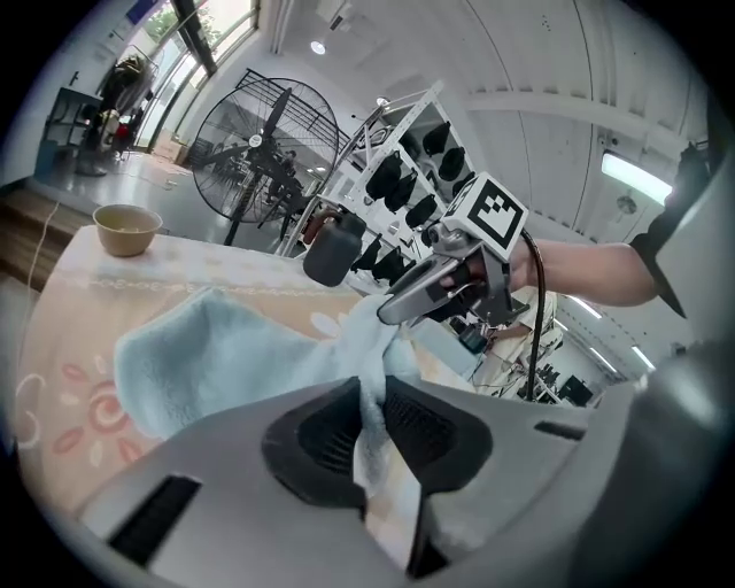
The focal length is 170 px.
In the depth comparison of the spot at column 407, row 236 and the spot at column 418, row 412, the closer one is the spot at column 418, row 412.
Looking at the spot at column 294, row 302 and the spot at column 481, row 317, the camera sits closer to the spot at column 481, row 317.
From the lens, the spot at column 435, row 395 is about 0.073 m away.
